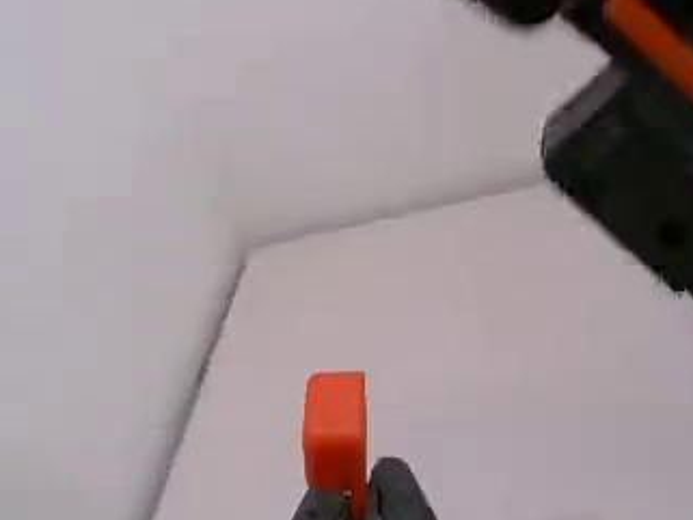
<question>Range to pixel column 674, row 501?
A: 10.8 inches
B: 22.0 inches</question>
<answer>B</answer>
<question>Is pixel column 426, row 180 farther from the camera than pixel column 644, row 393?
A: Yes
B: No</question>
<answer>A</answer>
<question>Depth order question: does pixel column 39, row 203 come after pixel column 406, row 272 going away from the camera?
A: Yes
B: No</question>
<answer>B</answer>
